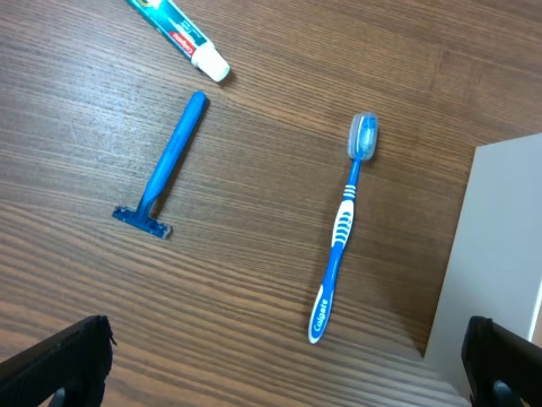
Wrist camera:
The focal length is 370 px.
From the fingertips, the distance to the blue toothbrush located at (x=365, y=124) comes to 8.3 inches.
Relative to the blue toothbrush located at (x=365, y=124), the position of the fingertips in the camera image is lower.
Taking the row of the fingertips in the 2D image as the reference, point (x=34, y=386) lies below it.
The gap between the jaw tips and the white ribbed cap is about 9.0 inches.
